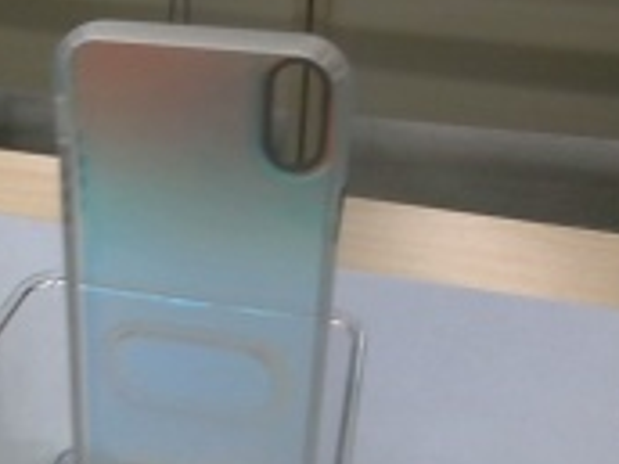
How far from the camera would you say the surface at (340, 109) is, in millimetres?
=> It's roughly 188 millimetres from the lens.
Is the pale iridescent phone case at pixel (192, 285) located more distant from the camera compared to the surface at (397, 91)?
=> no
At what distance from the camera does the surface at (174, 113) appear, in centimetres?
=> About 19.3 centimetres.
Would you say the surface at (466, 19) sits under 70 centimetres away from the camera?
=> no
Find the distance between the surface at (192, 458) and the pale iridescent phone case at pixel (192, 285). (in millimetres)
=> About 68 millimetres apart.
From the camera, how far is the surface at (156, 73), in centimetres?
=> Looks like 18.9 centimetres.
